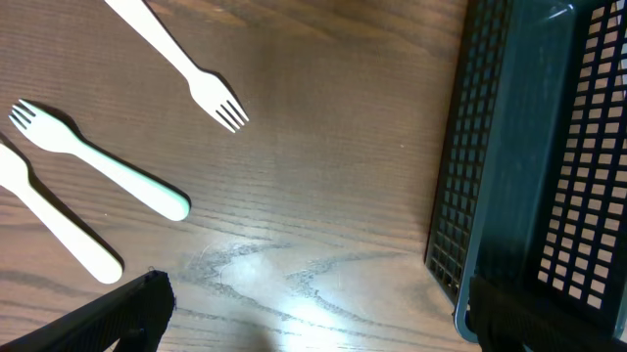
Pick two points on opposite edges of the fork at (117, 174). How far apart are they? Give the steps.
Physical span ≈ 15.9 cm
Endpoints: (12, 111), (187, 216)
Span in pixels = √((187 - 12)² + (216 - 111)²) = 204 px
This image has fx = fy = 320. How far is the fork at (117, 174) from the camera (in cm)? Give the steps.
Depth = focal length × physical span / span in pixels = 320 × 15.9 / 204 = 24.9 cm
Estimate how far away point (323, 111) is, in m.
0.277
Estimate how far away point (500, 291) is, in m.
0.078
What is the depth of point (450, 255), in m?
0.237
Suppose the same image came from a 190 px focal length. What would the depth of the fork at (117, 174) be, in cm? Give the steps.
Depth = focal length × physical span / span in pixels = 190 × 15.9 / 204 = 14.8 cm
